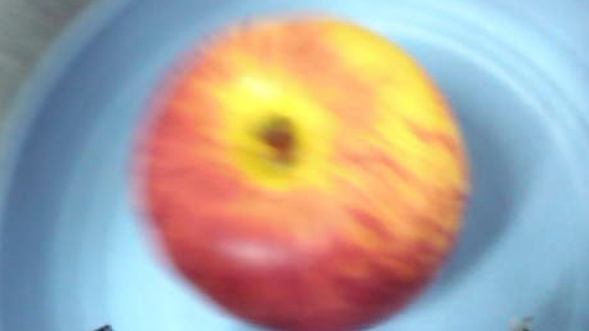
> I'd like to know the width of the deep-red apple near x=302, y=174.
[A] 0.031 meters [B] 0.147 meters [C] 0.068 meters
C
> Estimate depth: the deep-red apple near x=302, y=174.
[A] 0.106 meters [B] 0.233 meters [C] 0.048 meters
A
> What's the straight distance from the deep-red apple near x=302, y=174 over to the light-blue plate near x=579, y=116?
[A] 0.443 meters [B] 0.215 meters [C] 0.051 meters [D] 0.105 meters
D
